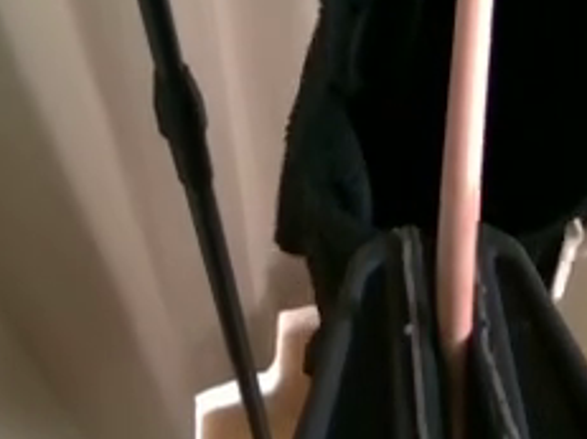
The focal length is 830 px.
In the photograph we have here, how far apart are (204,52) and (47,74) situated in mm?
222

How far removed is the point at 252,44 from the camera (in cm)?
103.6

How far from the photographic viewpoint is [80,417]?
1.087 meters

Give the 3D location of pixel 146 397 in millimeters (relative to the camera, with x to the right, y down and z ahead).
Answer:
(-205, 248, 1151)

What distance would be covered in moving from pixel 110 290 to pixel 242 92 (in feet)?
0.964

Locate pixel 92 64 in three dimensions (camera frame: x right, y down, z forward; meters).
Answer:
(-0.198, -0.152, 0.854)

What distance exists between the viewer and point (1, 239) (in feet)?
2.834

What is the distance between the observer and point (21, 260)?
2.925 feet

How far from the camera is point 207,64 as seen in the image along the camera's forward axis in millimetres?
980

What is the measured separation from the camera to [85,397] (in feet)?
3.519

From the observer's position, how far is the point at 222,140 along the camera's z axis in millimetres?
1059

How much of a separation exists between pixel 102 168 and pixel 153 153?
8.0cm

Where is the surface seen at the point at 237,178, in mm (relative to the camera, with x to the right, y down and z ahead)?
(-74, -53, 1120)

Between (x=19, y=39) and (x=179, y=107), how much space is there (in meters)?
0.253

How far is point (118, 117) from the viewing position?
0.907 meters

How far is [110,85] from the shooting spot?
0.881 meters
